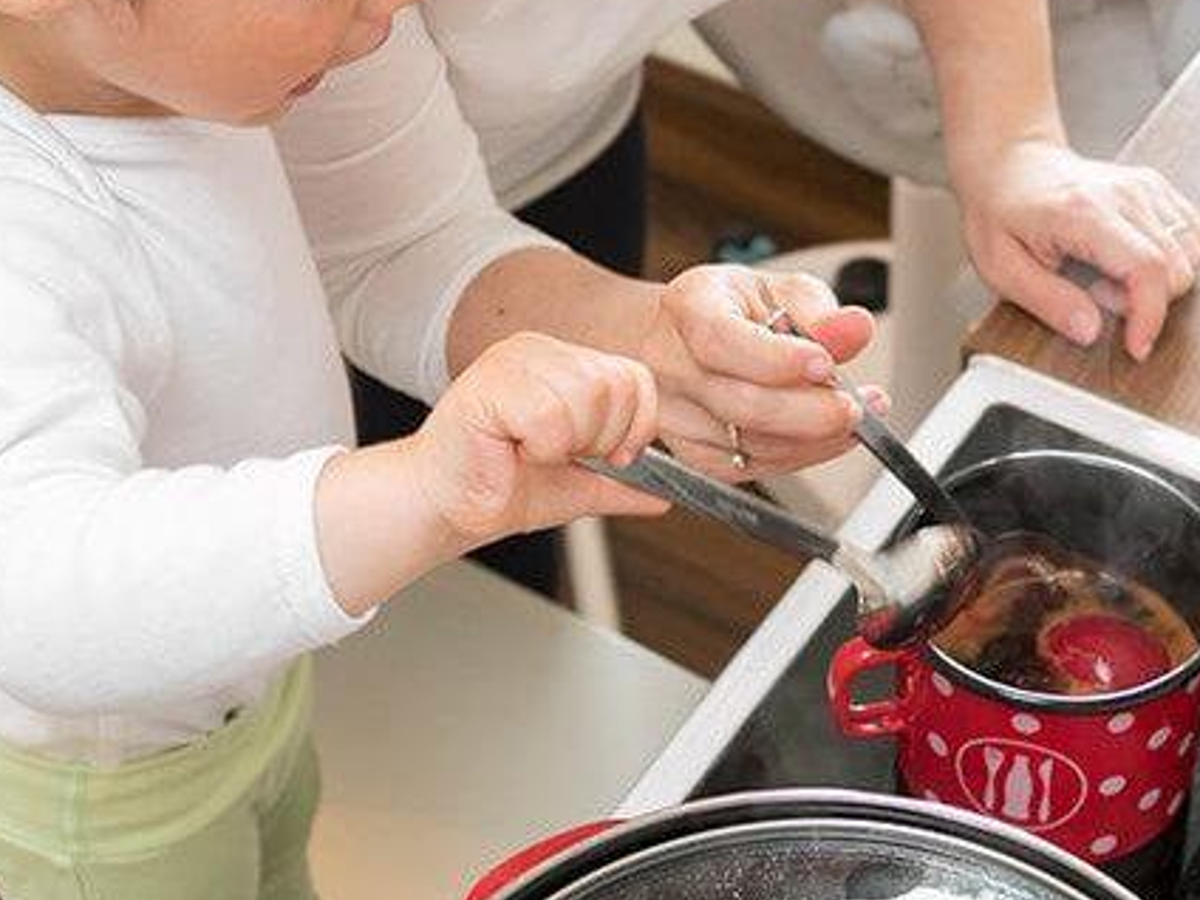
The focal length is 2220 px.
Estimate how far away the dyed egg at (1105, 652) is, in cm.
69.4
